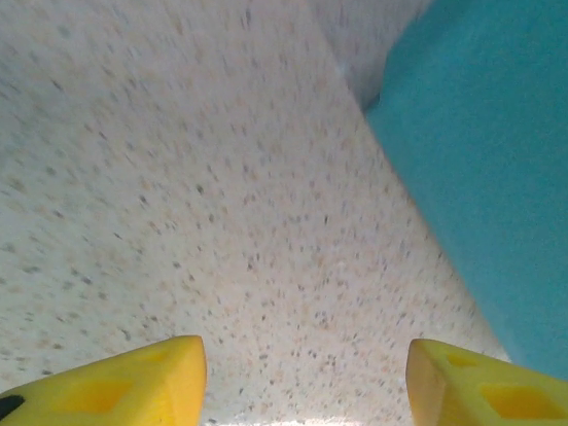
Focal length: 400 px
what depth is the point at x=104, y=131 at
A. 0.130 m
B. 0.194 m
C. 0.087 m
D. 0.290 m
B.
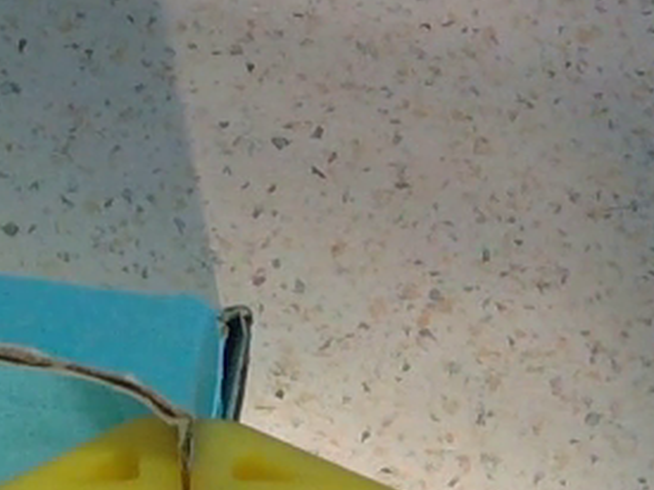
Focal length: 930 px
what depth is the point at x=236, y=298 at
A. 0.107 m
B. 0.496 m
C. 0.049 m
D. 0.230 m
D.
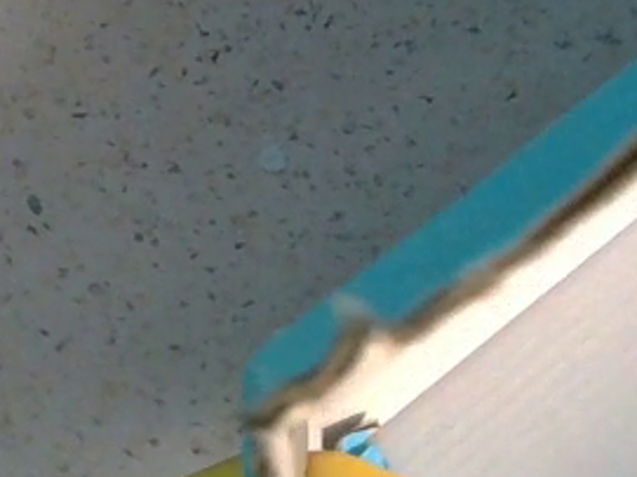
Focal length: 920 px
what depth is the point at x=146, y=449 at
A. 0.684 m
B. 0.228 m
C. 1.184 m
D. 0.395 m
B.
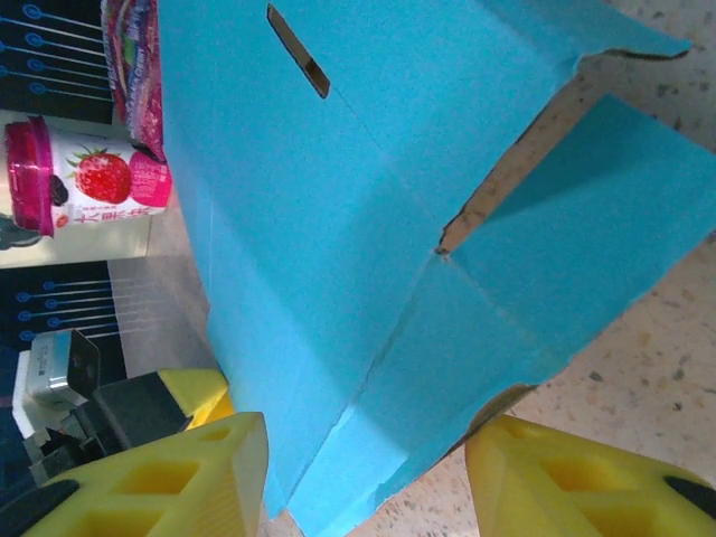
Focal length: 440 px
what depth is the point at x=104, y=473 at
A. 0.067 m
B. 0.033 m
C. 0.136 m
A.
